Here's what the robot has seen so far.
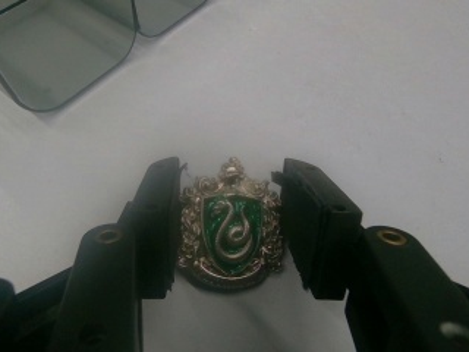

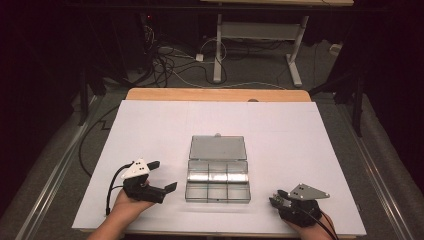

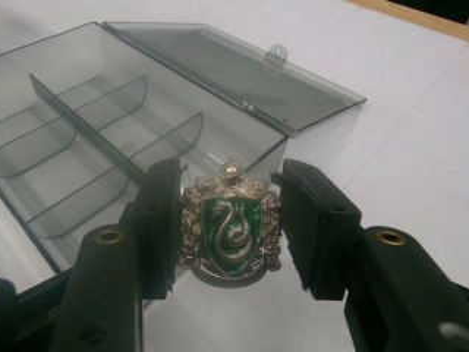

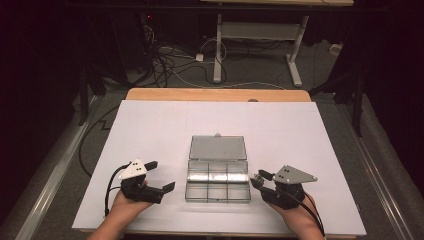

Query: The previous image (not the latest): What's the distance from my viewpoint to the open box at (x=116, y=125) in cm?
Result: Roughly 22.6 centimeters
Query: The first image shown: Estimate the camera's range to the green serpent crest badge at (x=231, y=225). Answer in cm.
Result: Roughly 8.4 centimeters
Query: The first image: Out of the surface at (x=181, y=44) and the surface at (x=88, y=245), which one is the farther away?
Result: The surface at (x=181, y=44)
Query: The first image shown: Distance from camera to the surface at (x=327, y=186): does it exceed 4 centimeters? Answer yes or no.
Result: Yes
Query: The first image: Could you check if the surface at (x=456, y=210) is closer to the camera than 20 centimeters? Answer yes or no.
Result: Yes
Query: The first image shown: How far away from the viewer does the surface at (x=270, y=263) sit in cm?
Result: Roughly 8.8 centimeters
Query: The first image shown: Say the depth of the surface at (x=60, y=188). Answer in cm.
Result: Roughly 10.9 centimeters
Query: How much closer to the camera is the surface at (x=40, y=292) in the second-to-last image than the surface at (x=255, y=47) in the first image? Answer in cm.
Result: 9.6 centimeters
